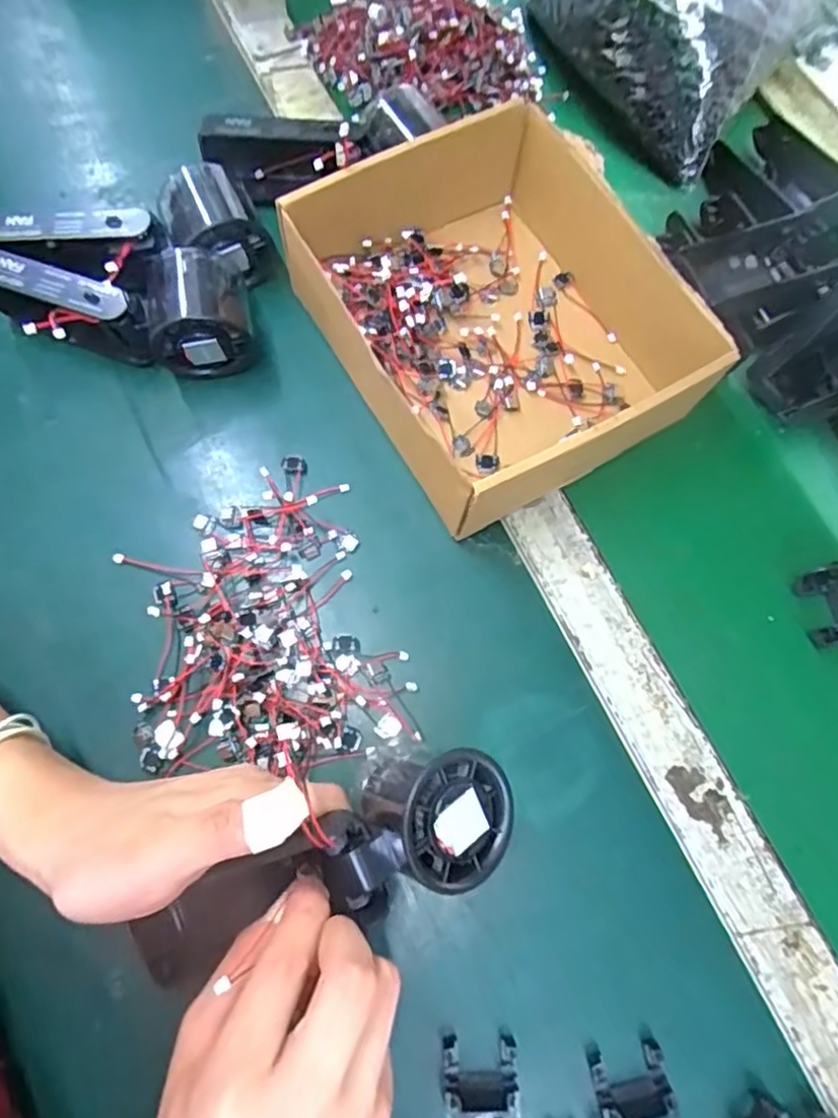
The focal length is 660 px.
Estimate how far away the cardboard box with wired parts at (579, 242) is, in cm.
40.0
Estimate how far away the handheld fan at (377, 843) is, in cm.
27.6
